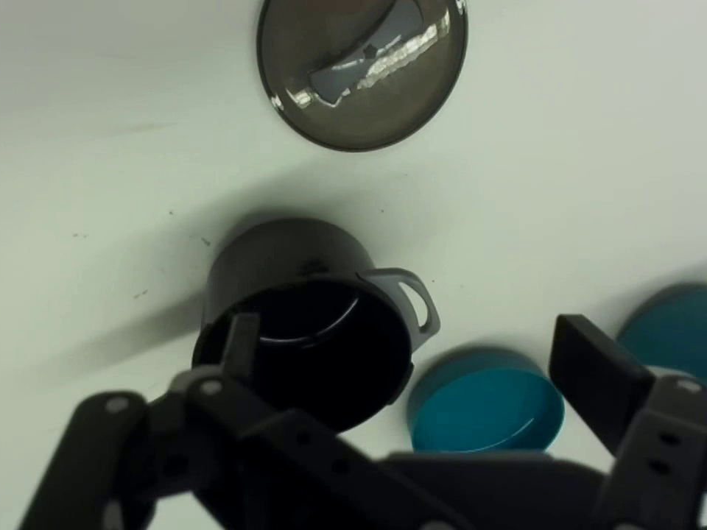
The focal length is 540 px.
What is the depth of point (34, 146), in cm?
30.2
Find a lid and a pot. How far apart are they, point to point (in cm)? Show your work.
Lid: at (362, 118), depth: about 30.9 cm
Pot: at (281, 251), depth: about 29.2 cm
Difference across the image: about 9.0 cm
Depth difference = 30.9 - 29.2 = 1.7 cm
Distance = sqrt(difference across the image^2 + depth difference^2) = sqrt(9.0^2 + 1.7^2) = 9.2 cm
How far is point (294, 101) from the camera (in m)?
0.302
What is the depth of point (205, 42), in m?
0.285
